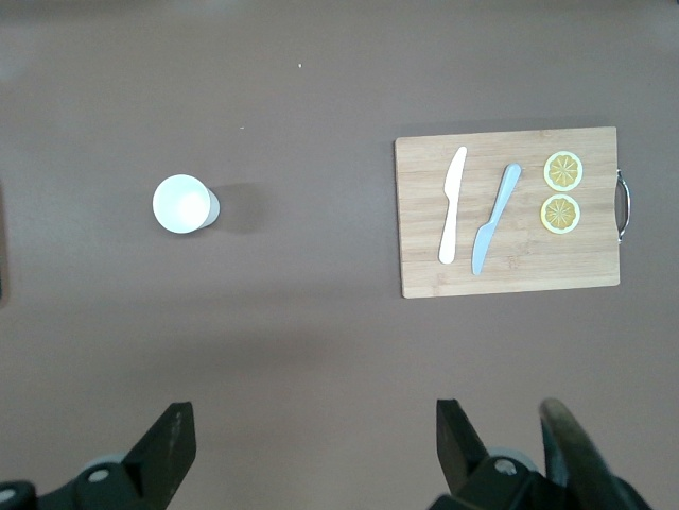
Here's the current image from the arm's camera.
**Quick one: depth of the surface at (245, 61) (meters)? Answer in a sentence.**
The surface at (245, 61) is at a depth of 0.609 meters.

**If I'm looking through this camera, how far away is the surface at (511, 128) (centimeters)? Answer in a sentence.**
The z-distance from the camera to the surface at (511, 128) is 61.5 centimeters.

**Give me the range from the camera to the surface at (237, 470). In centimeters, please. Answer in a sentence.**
The distance from the camera to the surface at (237, 470) is 64.2 centimeters.

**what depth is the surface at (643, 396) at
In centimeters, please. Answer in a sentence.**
The z-distance from the camera to the surface at (643, 396) is 63.6 centimeters.

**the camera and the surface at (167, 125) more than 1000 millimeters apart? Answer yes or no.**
no

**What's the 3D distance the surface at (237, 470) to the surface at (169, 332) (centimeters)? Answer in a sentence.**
The vector from the surface at (237, 470) to the surface at (169, 332) has a length of 24.2 centimeters.

